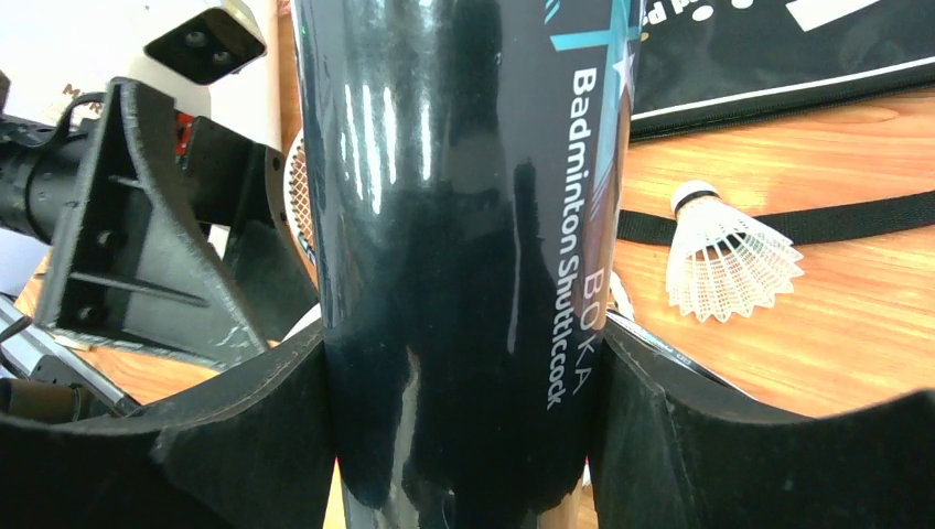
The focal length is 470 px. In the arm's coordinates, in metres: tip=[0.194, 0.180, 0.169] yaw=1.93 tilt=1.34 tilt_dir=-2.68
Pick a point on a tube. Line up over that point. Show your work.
Tube: pixel (465, 94)
Spot straight below the gripper: (443, 319)
Gap right in the picture ≈ 0.042 m
Gap up in the picture ≈ 0.006 m
Picture right, in the arm's axes = (cos(yaw), sin(yaw)) = (cos(1.93), sin(1.93)) = (-0.352, 0.936)
Picture up, in the arm's axes = (-sin(yaw), cos(yaw)) = (-0.936, -0.352)
Move = gap right × picture right + gap up × picture up = 0.042 × (-0.352, 0.936) + 0.006 × (-0.936, -0.352) = (-0.020, 0.037) m
New position = tip + move = (0.194, 0.180) + (-0.020, 0.037) = (0.174, 0.217) m
Length of the move = √((-0.020)² + 0.037²) = 0.042 m
Lined up before the move (within 0.02 m)? 0.042 ≥ 0.02, so no
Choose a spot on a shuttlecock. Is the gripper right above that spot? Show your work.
Shuttlecock: pixel (731, 267)
Spot straight below the gripper: (443, 319)
Gap right in the picture ≈ 0.100 m
Gap up in the picture ≈ 0.053 m
Picture right, in the arm's axes = (cos(yaw), sin(yaw)) = (cos(1.93), sin(1.93)) = (-0.352, 0.936)
Picture up, in the arm's axes = (-sin(yaw), cos(yaw)) = (-0.936, -0.352)
Move = gap right × picture right + gap up × picture up = 0.100 × (-0.352, 0.936) + 0.053 × (-0.936, -0.352) = (-0.085, 0.075) m
New position = tip + move = (0.194, 0.180) + (-0.085, 0.075) = (0.109, 0.255) m
Length of the move = √((-0.085)² + 0.075²) = 0.113 m
Lined up (within 0.02 m)? 0.113 ≥ 0.02, so no
